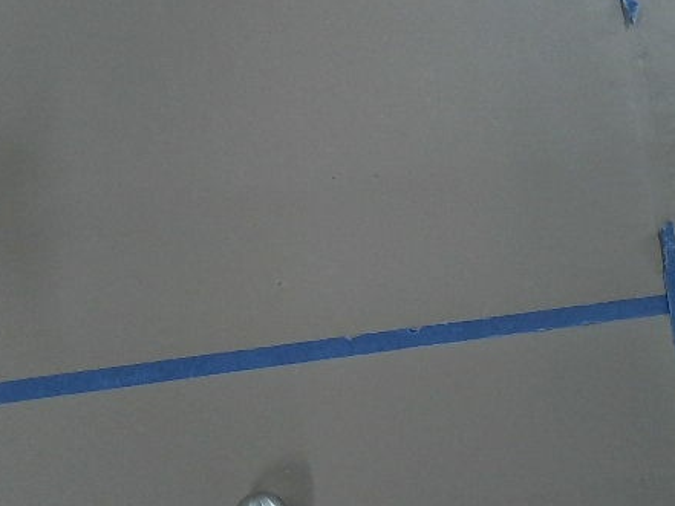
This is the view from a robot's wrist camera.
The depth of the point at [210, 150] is 14 in.
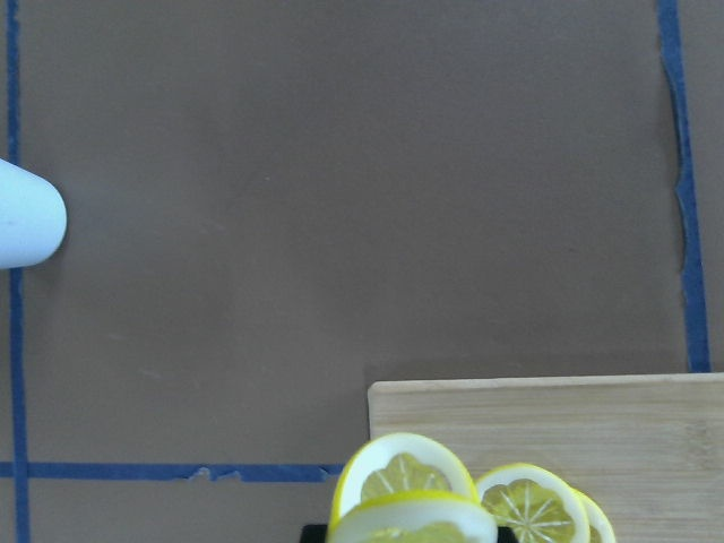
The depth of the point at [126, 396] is 13 in.
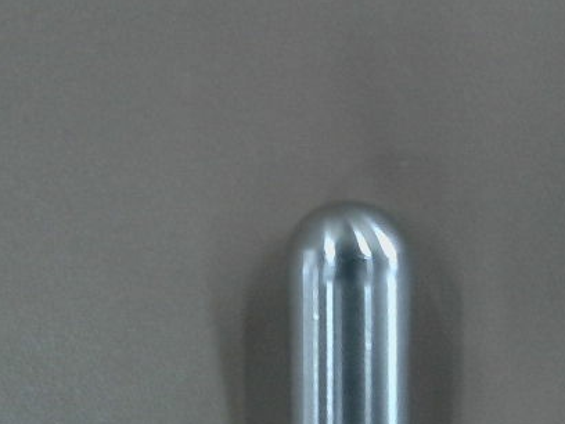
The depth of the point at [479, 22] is 5 in.
